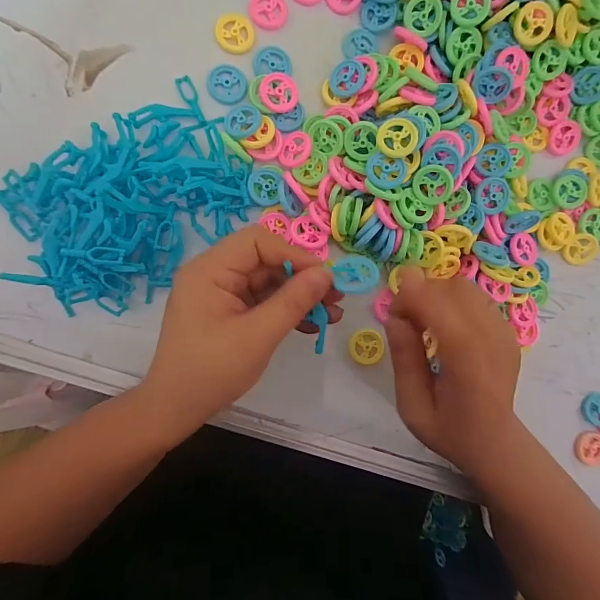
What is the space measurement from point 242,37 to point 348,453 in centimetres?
34.9

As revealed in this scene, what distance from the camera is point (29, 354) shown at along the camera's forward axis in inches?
11.35

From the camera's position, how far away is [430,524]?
74.7cm

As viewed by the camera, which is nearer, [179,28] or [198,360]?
[198,360]

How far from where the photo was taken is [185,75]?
0.934 feet

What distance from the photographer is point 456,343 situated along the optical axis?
17.0cm

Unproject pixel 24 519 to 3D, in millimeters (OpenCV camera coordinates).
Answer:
(-175, 139, 265)

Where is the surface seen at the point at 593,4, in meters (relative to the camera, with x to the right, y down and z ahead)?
(0.230, -0.232, 0.260)

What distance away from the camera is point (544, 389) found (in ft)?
1.093

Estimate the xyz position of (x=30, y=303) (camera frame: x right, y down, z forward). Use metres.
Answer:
(-0.193, 0.000, 0.287)

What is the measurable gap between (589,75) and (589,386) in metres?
0.281

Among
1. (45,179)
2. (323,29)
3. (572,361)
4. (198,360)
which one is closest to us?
(198,360)

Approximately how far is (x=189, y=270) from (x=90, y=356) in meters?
0.139

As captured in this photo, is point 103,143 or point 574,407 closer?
point 103,143

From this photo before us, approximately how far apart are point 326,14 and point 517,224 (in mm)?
236

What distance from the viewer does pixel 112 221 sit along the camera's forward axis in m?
0.259

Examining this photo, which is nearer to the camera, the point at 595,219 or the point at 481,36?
the point at 481,36

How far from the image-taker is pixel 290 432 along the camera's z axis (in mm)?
315

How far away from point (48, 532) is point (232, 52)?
0.363 m

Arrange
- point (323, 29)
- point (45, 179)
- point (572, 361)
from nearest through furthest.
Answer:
point (45, 179) < point (323, 29) < point (572, 361)

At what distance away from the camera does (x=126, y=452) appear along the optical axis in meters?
0.221

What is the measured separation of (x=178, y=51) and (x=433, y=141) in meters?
0.208

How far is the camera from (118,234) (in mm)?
264
